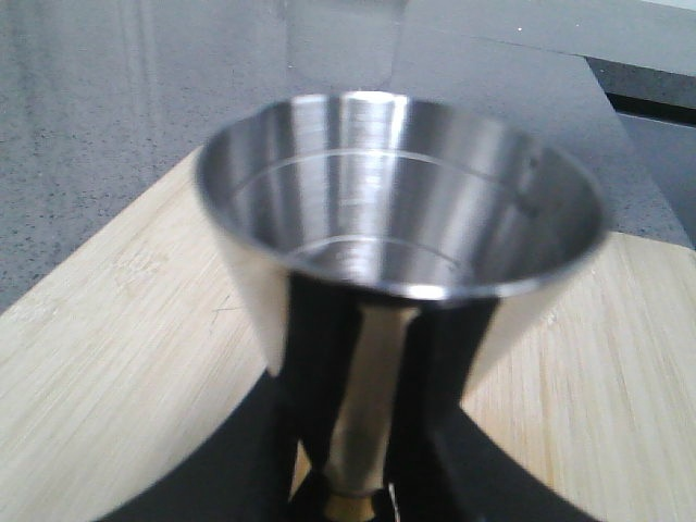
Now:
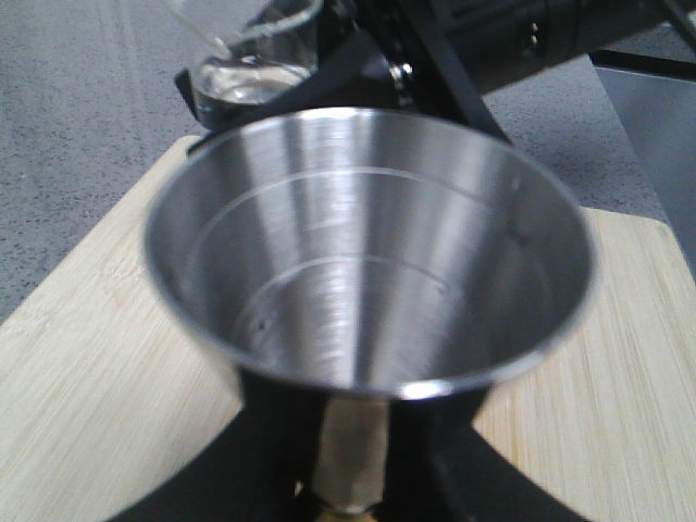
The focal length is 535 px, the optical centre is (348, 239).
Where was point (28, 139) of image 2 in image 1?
[48, 141]
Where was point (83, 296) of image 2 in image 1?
[94, 286]
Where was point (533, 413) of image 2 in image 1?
[568, 430]
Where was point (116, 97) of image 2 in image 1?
[139, 108]
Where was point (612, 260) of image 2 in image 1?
[643, 282]
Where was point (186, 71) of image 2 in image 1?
moved
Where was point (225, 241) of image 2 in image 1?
[266, 190]
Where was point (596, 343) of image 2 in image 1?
[632, 362]
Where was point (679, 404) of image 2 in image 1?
out of view
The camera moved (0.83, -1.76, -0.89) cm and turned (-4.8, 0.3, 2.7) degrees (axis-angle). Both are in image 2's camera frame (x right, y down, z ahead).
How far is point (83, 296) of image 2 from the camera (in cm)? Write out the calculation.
Match in image 1: (94, 286)
Lens distortion: small
With the camera's turn undone = (94, 286) rotated by (4.8, -0.3, -2.7) degrees = (93, 253)
Disparity in y = 253 - 296 = -43 px
Pixels from centre = 253 - 239 = 14 px
Depth = (focal length × move down - pixels from centre × move ahead) / disparity = (535 × (-1.76) - 14 × (-0.89)) / (-43) = (-941.6 - (-12.46)) / (-43) = -929.14 / (-43) = 21.6 cm
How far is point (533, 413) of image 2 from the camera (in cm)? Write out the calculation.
Match in image 1: (568, 430)
Lens distortion: small
With the camera's turn undone = (568, 430) rotated by (4.8, -0.3, -2.7) degrees = (567, 370)
Disparity in y = 370 - 413 = -43 px
Pixels from centre = 370 - 239 = 131 px
Depth = (focal length × move down - pixels from centre × move ahead) / disparity = (535 × (-1.76) - 131 × (-0.89)) / (-43) = (-941.6 - (-116.59)) / (-43) = -825.01 / (-43) = 19.2 cm
